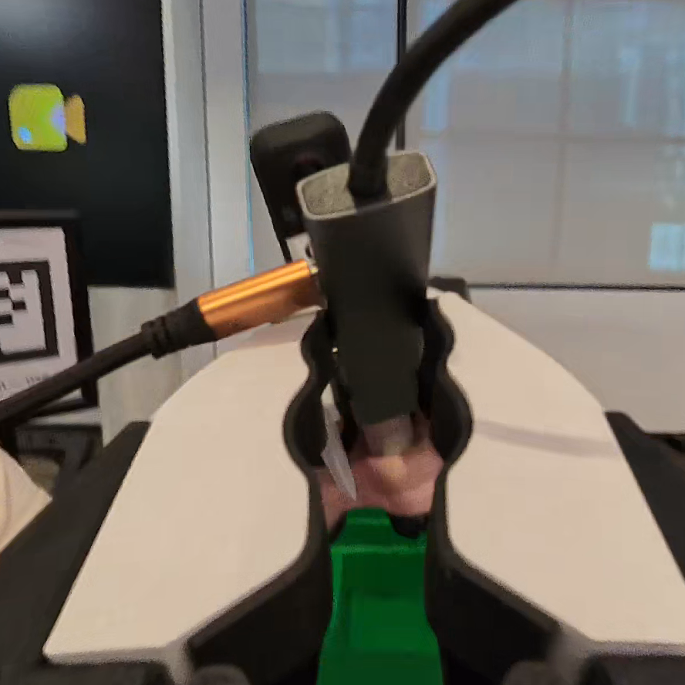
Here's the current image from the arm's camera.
In this image, which is closer: the surface at (x=282, y=608) or the surface at (x=270, y=366)?
=> The surface at (x=282, y=608)
i need the depth for the surface at (x=241, y=315)
Report lengths in cm.
=> 11.4 cm
Could you estimate how far the surface at (x=317, y=570) is from the camera in cm?
=> 7.5 cm
